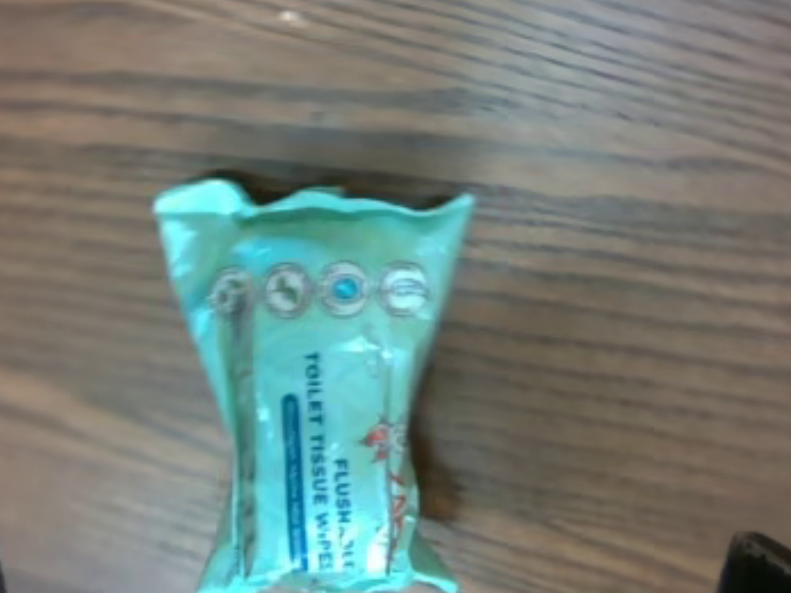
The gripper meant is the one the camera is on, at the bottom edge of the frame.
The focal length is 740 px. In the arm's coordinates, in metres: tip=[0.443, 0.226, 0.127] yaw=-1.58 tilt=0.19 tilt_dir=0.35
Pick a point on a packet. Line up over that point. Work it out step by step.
Packet: at (313, 272)
Spot straight below the gripper: (383, 347)
Gap right in the picture ≈ -0.018 m
Gap up in the picture ≈ 0.018 m
Picture right, in the arm's axes = (cos(yaw), sin(yaw)) = (cos(-1.58), sin(-1.58)) = (-0.009, -1.000)
Picture up, in the arm's axes = (-sin(yaw), cos(yaw)) = (1.000, -0.009)
Move = gap right · picture right + gap up · picture up = -0.018 · (-0.009, -1.000) + 0.018 · (1.000, -0.009) = (0.018, 0.018) m
Target = tip + move = (0.443, 0.226) + (0.018, 0.018) = (0.461, 0.244) m
Length of the move = √(0.018² + 0.018²) = 0.025 m
Lined up before the move (within 0.02 m)? 0.025 ≥ 0.02, so no
